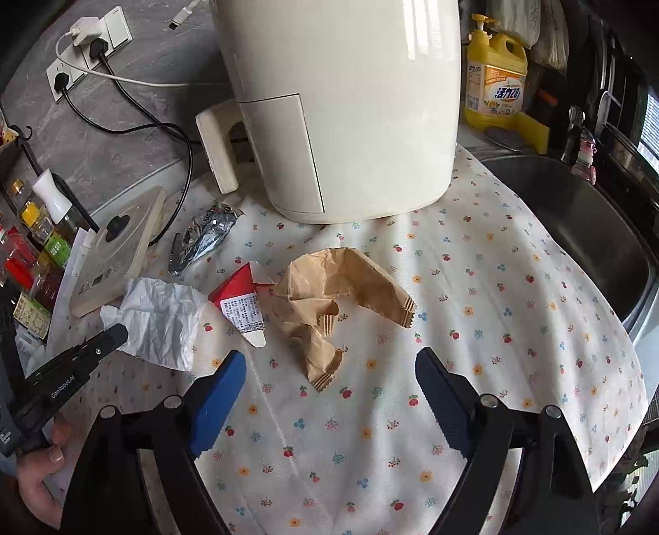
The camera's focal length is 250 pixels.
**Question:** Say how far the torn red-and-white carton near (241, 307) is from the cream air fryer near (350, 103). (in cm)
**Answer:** 16.7 cm

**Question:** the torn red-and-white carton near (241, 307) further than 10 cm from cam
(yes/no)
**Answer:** Yes

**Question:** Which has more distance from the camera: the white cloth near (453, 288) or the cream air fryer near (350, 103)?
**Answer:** The white cloth

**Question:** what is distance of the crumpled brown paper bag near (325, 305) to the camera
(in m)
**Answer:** 0.160 m

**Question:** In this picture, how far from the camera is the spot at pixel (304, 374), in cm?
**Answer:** 16.9 cm

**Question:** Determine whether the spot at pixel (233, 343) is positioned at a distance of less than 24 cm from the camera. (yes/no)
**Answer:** Yes

